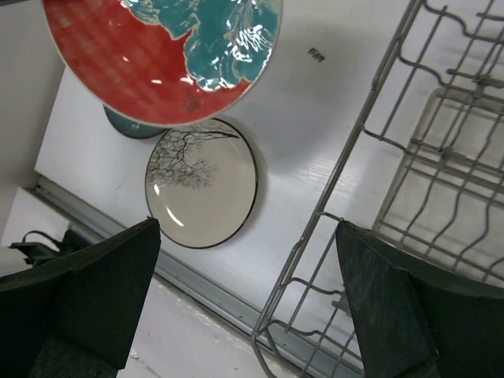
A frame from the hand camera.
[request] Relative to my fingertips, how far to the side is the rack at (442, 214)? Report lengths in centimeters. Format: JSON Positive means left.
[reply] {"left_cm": -21.0}
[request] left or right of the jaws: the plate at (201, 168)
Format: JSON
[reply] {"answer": "left"}
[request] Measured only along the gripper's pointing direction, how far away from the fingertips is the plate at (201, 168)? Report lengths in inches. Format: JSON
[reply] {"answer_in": 10.7}
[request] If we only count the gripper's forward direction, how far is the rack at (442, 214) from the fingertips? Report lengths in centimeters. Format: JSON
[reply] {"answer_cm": 11.7}
